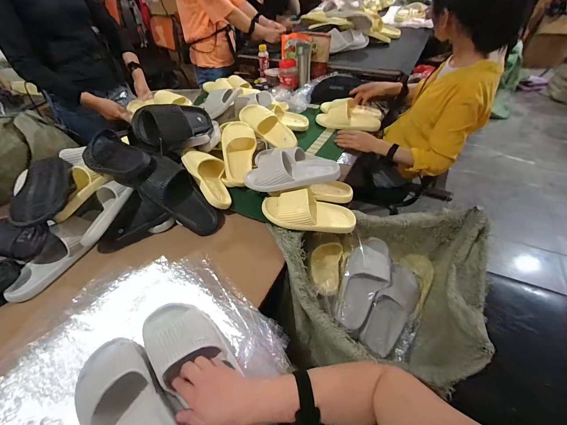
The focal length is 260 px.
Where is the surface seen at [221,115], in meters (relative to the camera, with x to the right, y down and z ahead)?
(-0.246, -0.385, 1.036)

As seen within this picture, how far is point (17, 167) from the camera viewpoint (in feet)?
2.90

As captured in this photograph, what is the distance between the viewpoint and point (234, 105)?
40.90 inches

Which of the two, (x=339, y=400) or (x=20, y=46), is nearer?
(x=339, y=400)

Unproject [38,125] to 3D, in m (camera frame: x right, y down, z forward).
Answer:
(-0.898, -0.318, 0.955)

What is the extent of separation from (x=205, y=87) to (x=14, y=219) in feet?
3.80

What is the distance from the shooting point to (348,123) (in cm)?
111.5

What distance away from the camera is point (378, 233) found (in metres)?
0.84

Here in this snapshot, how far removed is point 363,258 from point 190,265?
47.7 cm

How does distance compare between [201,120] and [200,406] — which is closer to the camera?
[200,406]

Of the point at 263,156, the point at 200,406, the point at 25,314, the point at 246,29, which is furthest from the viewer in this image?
the point at 246,29

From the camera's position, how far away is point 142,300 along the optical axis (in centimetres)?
56.1

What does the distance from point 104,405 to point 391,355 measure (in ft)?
2.27

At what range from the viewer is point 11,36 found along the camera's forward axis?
89.7 cm

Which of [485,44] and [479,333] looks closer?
[479,333]

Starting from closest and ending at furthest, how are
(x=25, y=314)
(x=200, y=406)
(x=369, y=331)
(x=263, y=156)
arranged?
(x=200, y=406) < (x=25, y=314) < (x=369, y=331) < (x=263, y=156)

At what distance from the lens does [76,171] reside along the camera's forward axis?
79.6 centimetres

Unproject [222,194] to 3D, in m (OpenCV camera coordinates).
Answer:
(-0.182, -0.053, 0.780)

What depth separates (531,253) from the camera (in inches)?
63.79

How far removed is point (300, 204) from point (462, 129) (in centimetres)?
58.3

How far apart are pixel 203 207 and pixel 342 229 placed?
0.39 m

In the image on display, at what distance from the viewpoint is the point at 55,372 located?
46.7 centimetres

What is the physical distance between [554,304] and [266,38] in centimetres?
183.6
